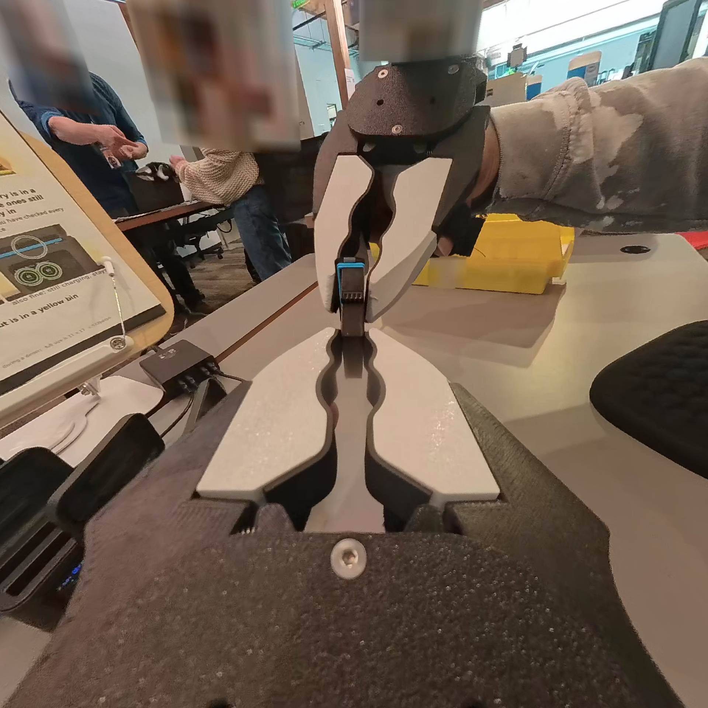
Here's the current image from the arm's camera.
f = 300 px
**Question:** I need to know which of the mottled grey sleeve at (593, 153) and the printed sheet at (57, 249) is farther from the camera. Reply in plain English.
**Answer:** Between the mottled grey sleeve at (593, 153) and the printed sheet at (57, 249), the more distant from the lens is the printed sheet.

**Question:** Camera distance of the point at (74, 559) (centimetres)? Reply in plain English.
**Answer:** Judging by eye, the point at (74, 559) is 18.2 cm from the camera.

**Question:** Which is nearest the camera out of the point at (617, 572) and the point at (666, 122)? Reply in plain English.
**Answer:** Between the point at (617, 572) and the point at (666, 122), the one closer to the camera is the point at (617, 572).

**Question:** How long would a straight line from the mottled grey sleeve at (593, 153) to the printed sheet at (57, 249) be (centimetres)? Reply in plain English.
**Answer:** Going straight from the mottled grey sleeve at (593, 153) to the printed sheet at (57, 249) covers 45.1 cm.

